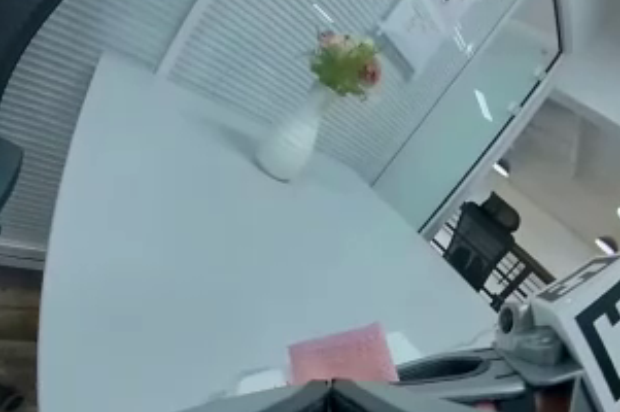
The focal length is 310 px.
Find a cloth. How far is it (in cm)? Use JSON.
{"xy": [342, 353], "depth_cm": 18.7}
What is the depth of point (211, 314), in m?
0.237
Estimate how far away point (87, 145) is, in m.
0.304
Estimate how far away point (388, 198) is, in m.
1.841
